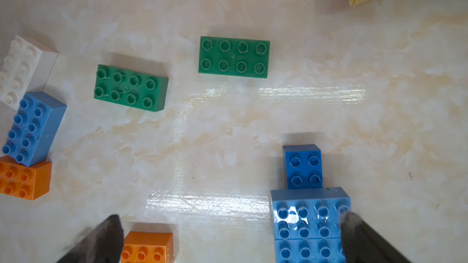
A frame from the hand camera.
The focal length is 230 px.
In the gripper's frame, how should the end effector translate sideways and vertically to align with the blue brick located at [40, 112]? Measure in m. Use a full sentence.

To center the blue brick located at [40, 112] on the tool axis, the gripper moves 0.191 m left and 0.024 m down.

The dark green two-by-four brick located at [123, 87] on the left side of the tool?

yes

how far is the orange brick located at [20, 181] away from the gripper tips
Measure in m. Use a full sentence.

The distance separating the orange brick located at [20, 181] from the fingertips is 0.255 m.

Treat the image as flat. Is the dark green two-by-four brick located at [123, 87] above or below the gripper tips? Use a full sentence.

The dark green two-by-four brick located at [123, 87] appears above the gripper tips in the image.

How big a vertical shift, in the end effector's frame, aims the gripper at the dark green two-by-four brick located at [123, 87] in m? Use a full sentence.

Viewed through the wrist-mounted camera, the dark green two-by-four brick located at [123, 87] is displaced vertically from the gripper's boresight by 0.001 m up.

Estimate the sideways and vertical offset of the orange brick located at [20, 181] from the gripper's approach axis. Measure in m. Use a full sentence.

In the end effector's frame, pointing the fingers straight at the orange brick located at [20, 181] calls for a shift of 0.215 m left and 0.085 m down.

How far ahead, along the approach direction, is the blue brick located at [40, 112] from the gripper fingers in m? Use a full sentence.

The remaining forward travel before the fingers are even with the blue brick located at [40, 112] is 0.133 m.

